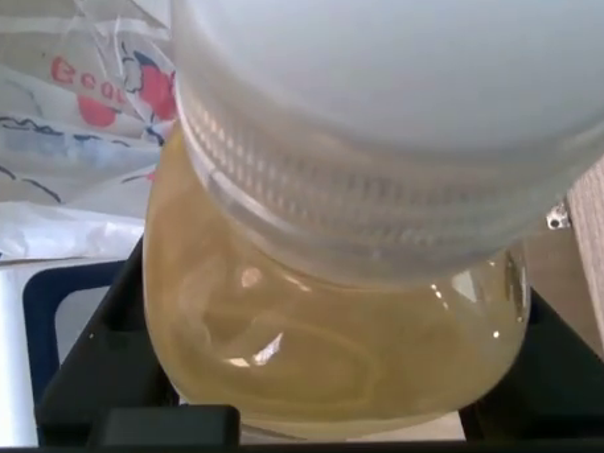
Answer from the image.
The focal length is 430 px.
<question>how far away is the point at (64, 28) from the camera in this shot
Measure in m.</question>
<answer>0.271 metres</answer>
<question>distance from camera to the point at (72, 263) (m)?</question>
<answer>0.193 metres</answer>
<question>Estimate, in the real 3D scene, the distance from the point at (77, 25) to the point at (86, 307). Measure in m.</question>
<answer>0.204 metres</answer>
